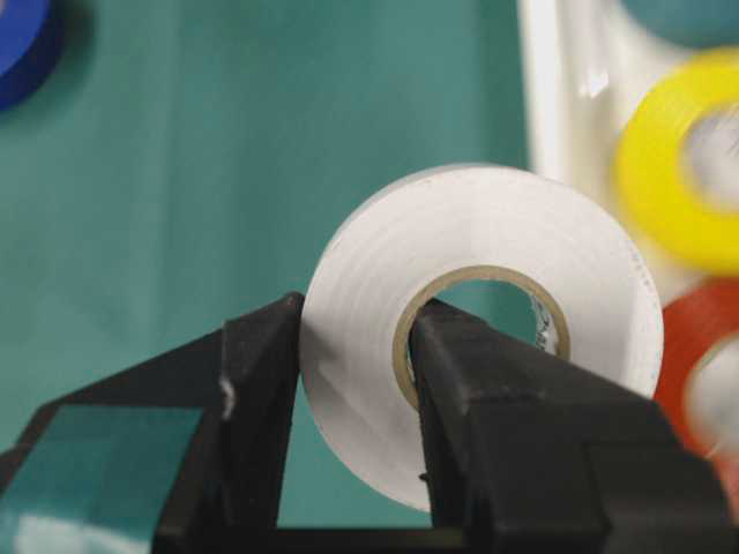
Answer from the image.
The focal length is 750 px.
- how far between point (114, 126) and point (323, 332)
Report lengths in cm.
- Approx. 20.2cm.
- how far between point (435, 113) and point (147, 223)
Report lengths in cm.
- Approx. 11.9cm.
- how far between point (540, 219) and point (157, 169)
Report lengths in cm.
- Approx. 20.3cm.
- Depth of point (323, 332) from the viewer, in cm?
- Approx. 13.4cm.
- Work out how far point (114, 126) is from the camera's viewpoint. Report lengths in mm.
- Approx. 299mm.
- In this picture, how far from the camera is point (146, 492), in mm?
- Approx. 77mm.
